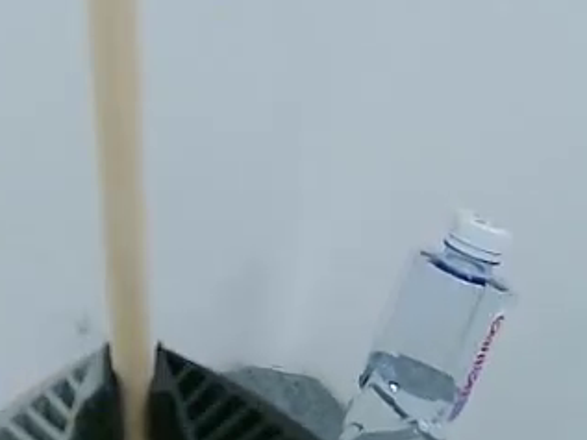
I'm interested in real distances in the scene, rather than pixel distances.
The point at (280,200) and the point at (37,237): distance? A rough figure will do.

The distance from the point at (280,200) to the point at (37,237) is 10 in.

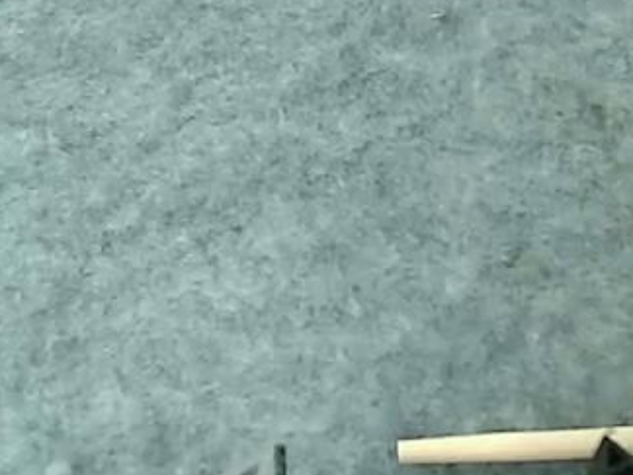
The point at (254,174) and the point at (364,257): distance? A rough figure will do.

The distance from the point at (254,174) to the point at (364,257) is 1 in.

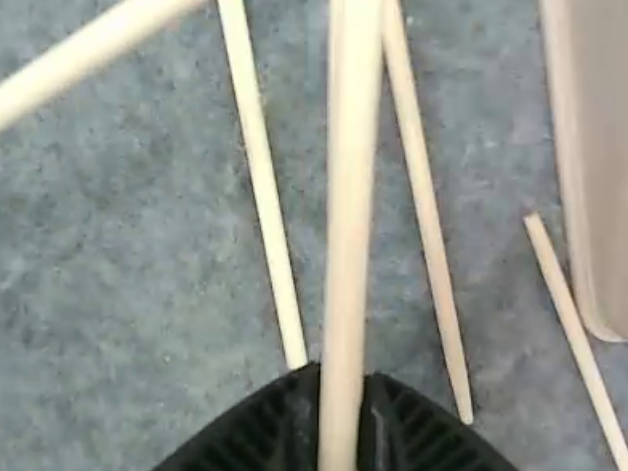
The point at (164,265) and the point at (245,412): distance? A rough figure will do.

The distance from the point at (164,265) to the point at (245,412) is 3 in.

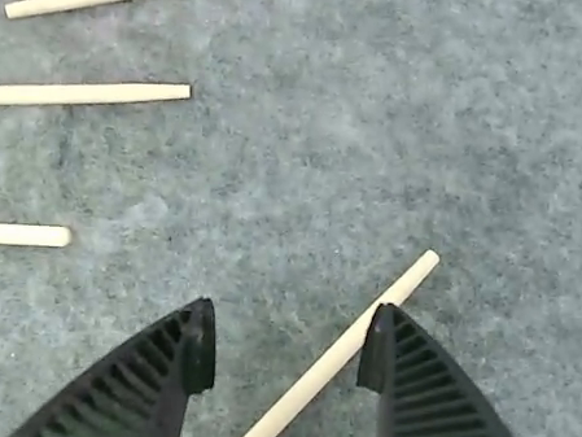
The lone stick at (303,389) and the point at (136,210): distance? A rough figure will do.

The distance from the lone stick at (303,389) to the point at (136,210) is 3 in.

